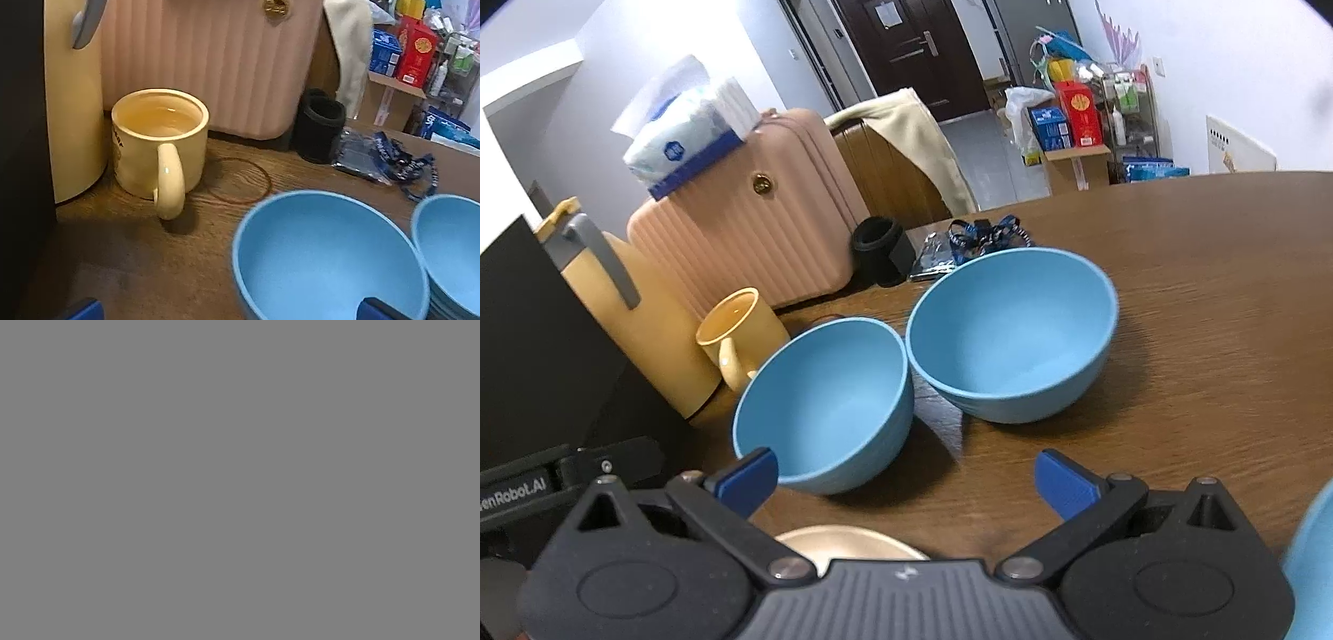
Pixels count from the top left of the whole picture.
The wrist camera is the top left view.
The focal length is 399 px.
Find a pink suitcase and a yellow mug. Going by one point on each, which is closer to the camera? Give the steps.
Pink suitcase: pixel (213, 35), depth ≈ 39.9 cm
Yellow mug: pixel (159, 147), depth ≈ 35.1 cm
Comparison: 35.1 < 39.9
Closer to the camera: yellow mug
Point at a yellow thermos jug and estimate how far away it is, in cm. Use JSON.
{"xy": [74, 62], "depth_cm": 29.4}
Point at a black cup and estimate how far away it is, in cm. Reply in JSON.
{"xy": [322, 126], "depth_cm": 45.3}
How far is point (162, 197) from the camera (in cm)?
33.8
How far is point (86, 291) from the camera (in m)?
0.315
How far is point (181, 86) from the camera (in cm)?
44.6
